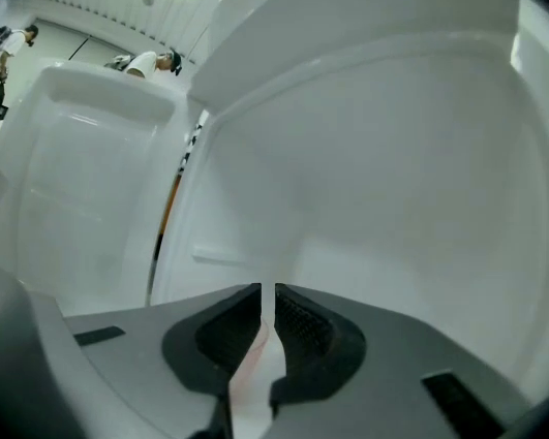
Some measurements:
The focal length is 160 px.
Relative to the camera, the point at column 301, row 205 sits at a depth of 25 cm.
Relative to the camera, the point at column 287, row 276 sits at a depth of 25 cm.
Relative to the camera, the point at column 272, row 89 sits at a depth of 10 cm.
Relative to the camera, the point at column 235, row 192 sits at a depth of 19 cm.
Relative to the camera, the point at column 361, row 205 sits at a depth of 19 cm.
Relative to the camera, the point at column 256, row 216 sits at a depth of 23 cm.
